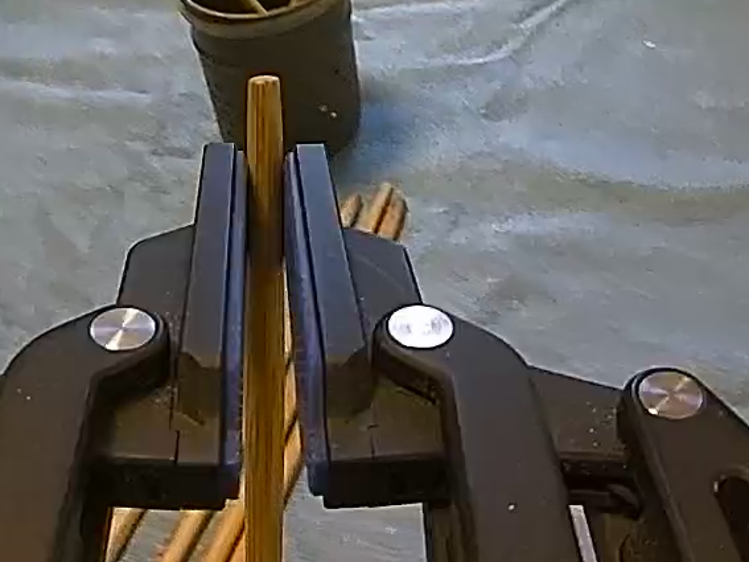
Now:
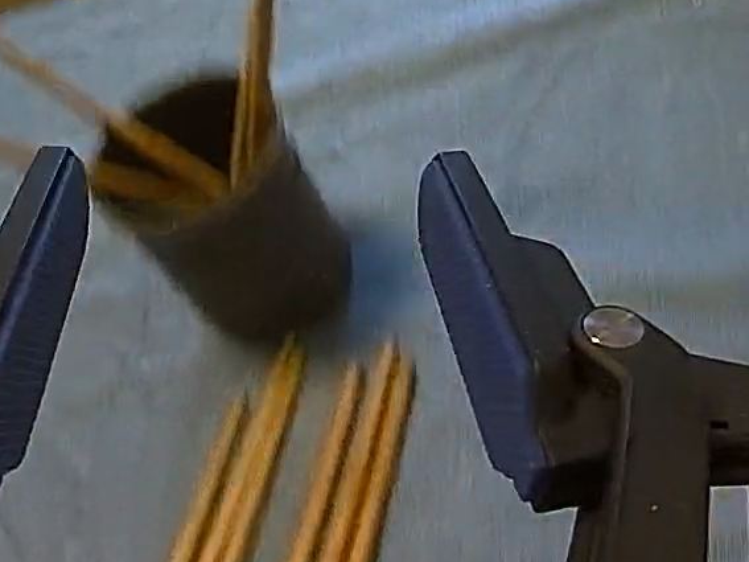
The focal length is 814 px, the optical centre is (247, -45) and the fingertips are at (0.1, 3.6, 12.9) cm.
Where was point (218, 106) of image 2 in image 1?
out of view
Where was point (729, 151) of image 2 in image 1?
[690, 102]
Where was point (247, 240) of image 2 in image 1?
[286, 60]
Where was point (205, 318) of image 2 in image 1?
[222, 125]
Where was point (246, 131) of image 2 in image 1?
out of view
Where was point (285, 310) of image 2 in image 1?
[298, 133]
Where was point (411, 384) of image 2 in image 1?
[399, 220]
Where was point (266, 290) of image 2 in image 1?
[290, 111]
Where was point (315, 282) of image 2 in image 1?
[332, 119]
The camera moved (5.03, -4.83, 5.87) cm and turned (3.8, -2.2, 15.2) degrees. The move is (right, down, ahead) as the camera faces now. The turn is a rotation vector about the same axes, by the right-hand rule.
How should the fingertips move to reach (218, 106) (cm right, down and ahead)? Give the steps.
Same point in image 1: out of view, so can't triangulate
Estimated depth ≈ 33.9 cm
Right of the camera = (x − centre x) × depth ÷ focal length = (218 − 247) × 33.9 ÷ 814 = -1.2 cm
Down from the camera = (y − centre y) × depth ÷ focal length = (106 − (-45)) × 33.9 ÷ 814 = 6.3 cm
Offset = (right, down, depth) − fingertips = (-1.2, 6.3, 33.9) − (0.1, 3.6, 12.9) = (-1.3, 2.7, 21.0) cm
Is that point where the fingertips would close? no
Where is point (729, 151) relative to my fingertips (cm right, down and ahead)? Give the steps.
Same point in image 1: (690, 102)
Lens distortion: too large to triangulate
Estimated depth ≈ 29.4 cm
Right of the camera ≈ 20.5 cm
Down from the camera ≈ 8.3 cm
Offset = (right, down, depth) − fingertips = (20.5, 8.3, 29.4) − (0.1, 3.6, 12.9) = (20.4, 4.7, 16.5) cm
Is that point where the fingertips would close? no
